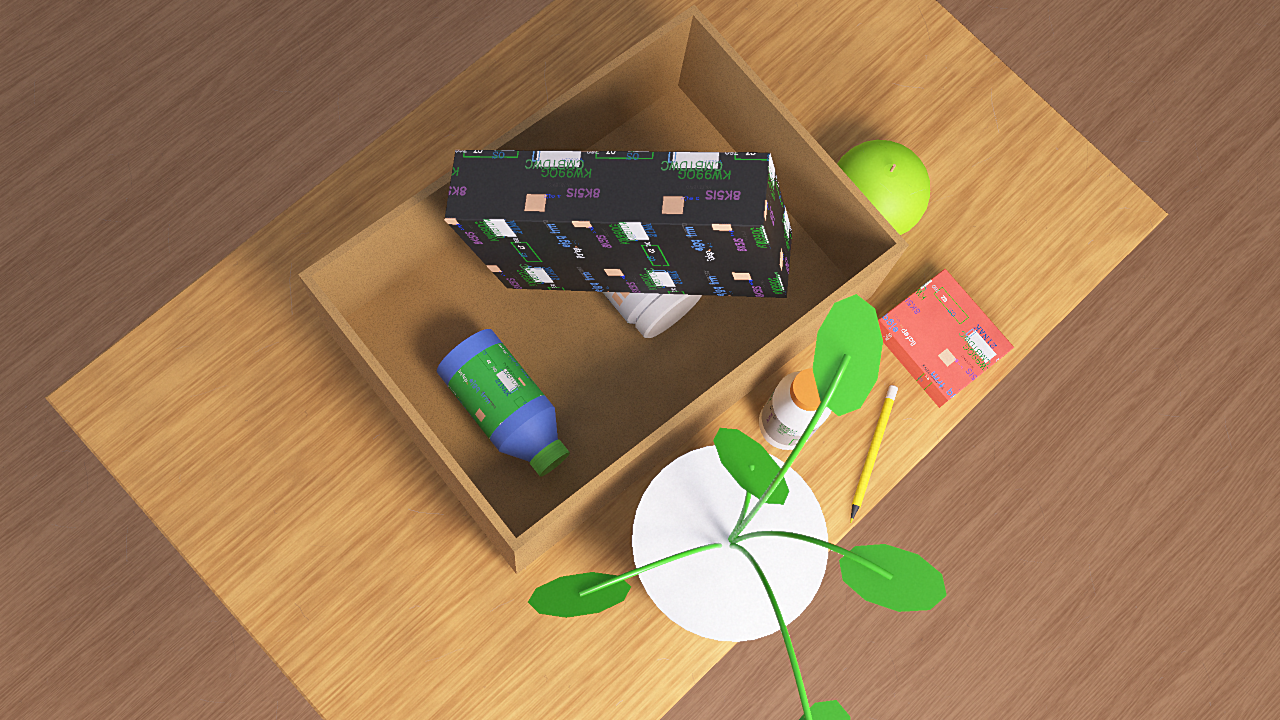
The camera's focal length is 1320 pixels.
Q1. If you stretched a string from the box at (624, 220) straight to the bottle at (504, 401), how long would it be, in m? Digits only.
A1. 0.196

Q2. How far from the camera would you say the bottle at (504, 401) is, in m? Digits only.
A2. 1.017

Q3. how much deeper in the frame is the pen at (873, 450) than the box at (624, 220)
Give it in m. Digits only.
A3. 0.180

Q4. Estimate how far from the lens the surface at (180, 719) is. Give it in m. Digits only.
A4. 1.872

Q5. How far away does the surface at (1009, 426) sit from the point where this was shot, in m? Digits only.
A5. 2.092

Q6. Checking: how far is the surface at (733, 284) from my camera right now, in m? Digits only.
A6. 0.998

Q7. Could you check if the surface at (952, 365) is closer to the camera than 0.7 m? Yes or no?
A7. No

